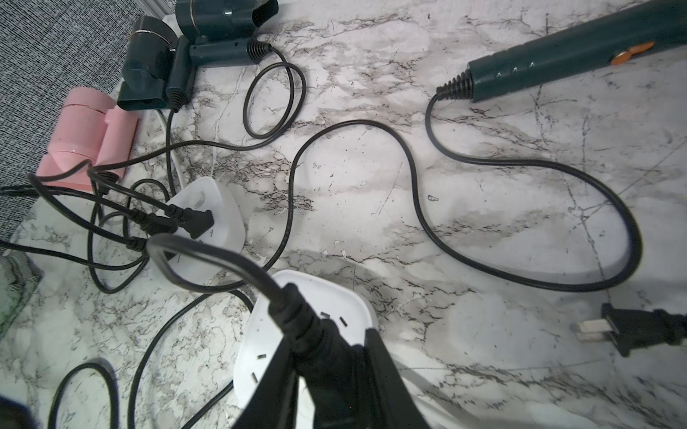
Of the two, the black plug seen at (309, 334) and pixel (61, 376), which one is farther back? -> Pixel (61, 376).
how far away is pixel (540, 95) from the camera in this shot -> 21.2 cm.
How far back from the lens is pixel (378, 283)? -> 20.1 cm.
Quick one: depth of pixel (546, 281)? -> 16.6 cm.
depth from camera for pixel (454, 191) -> 20.7 cm.
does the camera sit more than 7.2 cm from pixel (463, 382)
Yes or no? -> Yes.
